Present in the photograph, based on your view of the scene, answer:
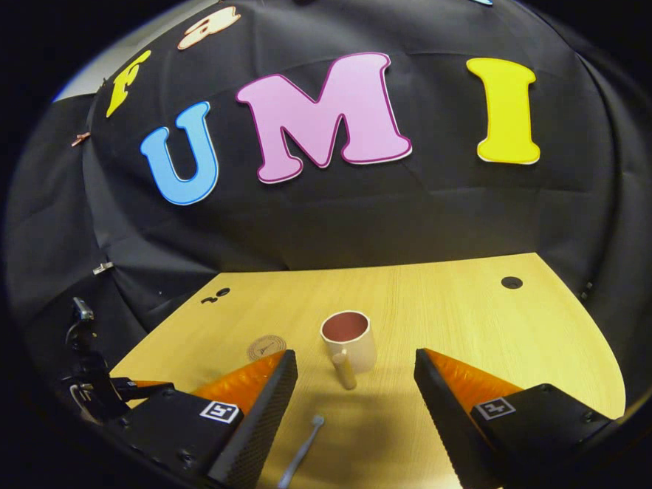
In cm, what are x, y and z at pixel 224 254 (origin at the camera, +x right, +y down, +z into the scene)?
(-35.4, 3.7, 77.3)

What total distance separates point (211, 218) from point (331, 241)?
14.83 inches

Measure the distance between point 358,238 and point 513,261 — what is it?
420mm

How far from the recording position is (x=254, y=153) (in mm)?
510

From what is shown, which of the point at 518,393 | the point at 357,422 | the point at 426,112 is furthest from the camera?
the point at 426,112

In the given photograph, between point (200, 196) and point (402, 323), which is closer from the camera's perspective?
point (402, 323)

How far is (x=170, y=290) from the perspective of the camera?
0.82 metres

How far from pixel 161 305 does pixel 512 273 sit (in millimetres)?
1249

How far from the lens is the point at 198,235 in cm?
72.9

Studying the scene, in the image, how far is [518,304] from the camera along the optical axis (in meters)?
0.33

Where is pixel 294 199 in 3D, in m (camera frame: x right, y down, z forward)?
(-0.077, -0.126, 0.567)

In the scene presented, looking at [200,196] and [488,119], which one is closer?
[488,119]

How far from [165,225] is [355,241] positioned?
0.64 meters

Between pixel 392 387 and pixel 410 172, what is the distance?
1.526 ft

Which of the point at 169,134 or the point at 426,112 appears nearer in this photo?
the point at 426,112

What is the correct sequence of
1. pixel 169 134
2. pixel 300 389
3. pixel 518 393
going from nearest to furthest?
pixel 518 393 < pixel 300 389 < pixel 169 134

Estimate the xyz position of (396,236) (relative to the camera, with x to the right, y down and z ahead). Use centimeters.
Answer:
(17.5, -2.3, 57.4)

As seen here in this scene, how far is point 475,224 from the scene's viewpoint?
495 millimetres

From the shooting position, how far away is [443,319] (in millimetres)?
381

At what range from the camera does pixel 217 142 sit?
1.652 feet

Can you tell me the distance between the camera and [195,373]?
0.39 m

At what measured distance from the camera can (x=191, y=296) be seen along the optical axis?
0.80m

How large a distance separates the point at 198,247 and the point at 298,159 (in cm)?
52.5
